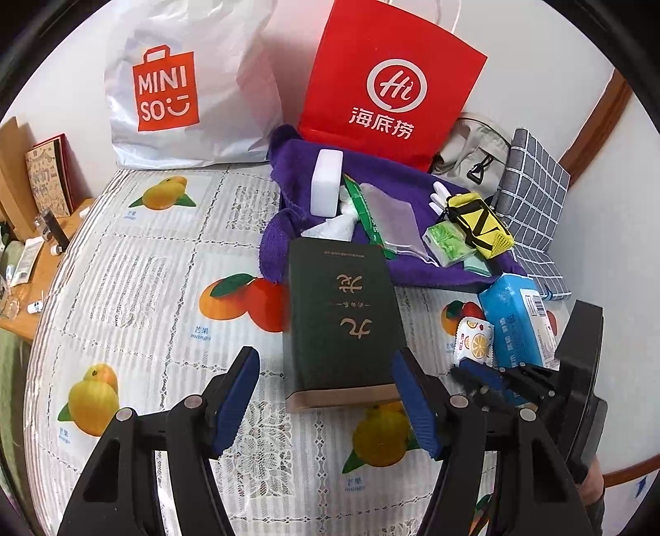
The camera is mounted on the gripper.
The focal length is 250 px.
Query: I want to know how far point (176,222) is from the camera.
Result: Looks like 23.2 cm.
Query: Find the distance between point (416,246) and point (137,137).
Result: Somewhere around 37.6 cm.
Query: Give the depth of point (137,137) relative to the camera.
Result: About 20.6 cm.
Query: Tell me which of point (426,276) and point (431,473) sits nearer to the lens.
Result: Point (431,473), by the look of it.
Query: Please tell me the depth of point (517,231) as seen from the camera.
Result: It's about 38.4 cm away.
Query: Compute the depth of point (416,246) in camera coordinates.
Result: 29.3 cm or so.
